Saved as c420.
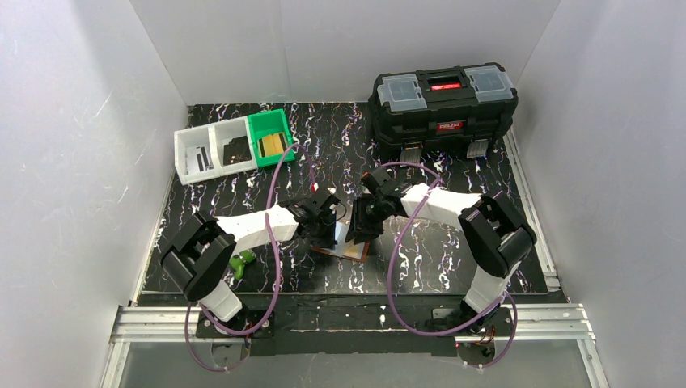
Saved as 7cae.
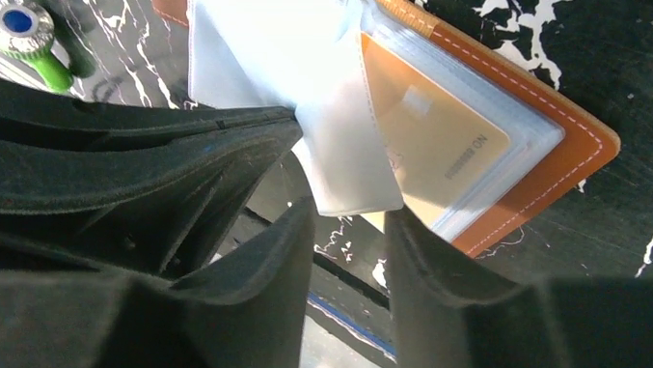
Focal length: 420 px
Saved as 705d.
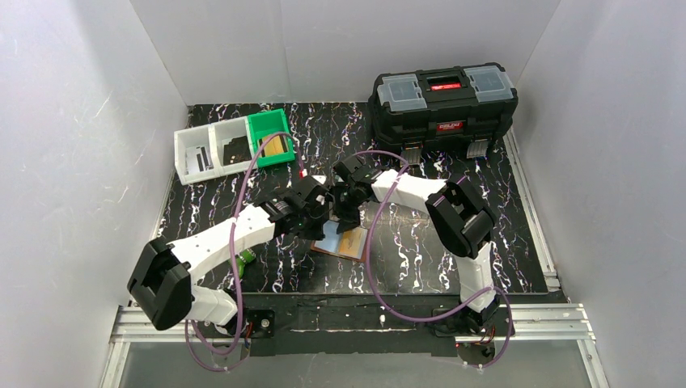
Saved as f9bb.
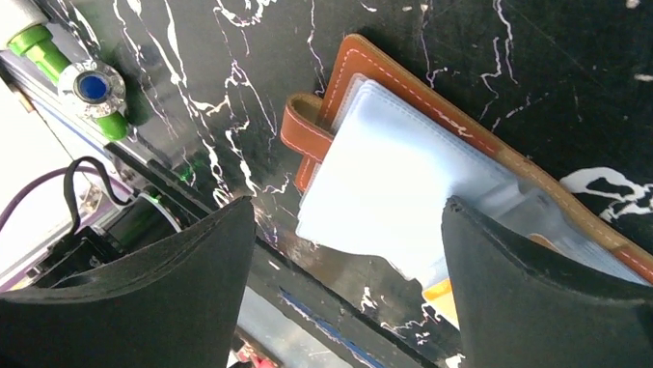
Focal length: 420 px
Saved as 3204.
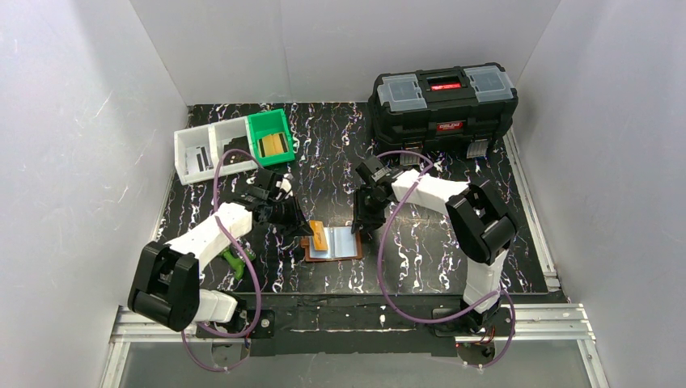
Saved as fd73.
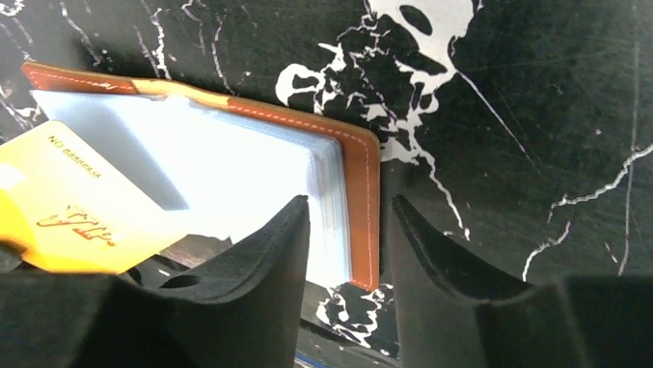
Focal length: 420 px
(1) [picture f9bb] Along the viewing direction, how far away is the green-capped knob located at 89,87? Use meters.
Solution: The camera sees the green-capped knob located at 89,87 at a depth of 0.269 m.
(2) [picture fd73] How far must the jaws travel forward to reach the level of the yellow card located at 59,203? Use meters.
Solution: Projected onto the approach axis, the distance from the fingertips to the yellow card located at 59,203 comes to 0.011 m.
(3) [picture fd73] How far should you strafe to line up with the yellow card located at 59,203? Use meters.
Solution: The arm's lateral step to align the jaws with the yellow card located at 59,203 is 0.117 m left.
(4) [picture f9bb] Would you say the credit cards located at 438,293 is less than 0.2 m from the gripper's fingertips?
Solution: Yep.
